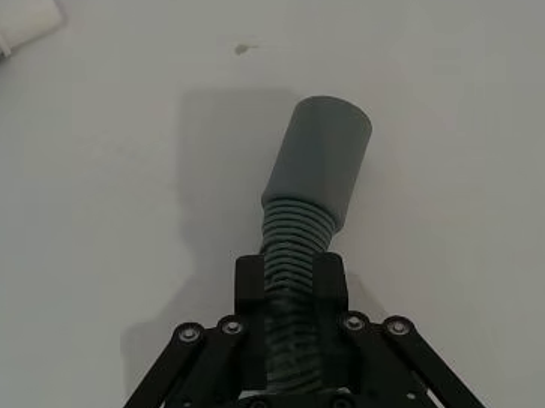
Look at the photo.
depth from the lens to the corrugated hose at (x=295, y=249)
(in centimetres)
17.0 cm
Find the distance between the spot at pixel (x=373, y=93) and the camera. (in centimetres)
21.2 cm
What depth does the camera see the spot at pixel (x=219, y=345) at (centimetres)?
14.6 cm
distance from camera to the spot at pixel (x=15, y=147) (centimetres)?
20.9 cm
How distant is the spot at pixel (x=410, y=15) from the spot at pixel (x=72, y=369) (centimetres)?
17.3 cm
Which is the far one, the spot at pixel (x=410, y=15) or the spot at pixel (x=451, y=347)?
the spot at pixel (x=410, y=15)
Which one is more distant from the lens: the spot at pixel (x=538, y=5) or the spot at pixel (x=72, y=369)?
the spot at pixel (x=538, y=5)
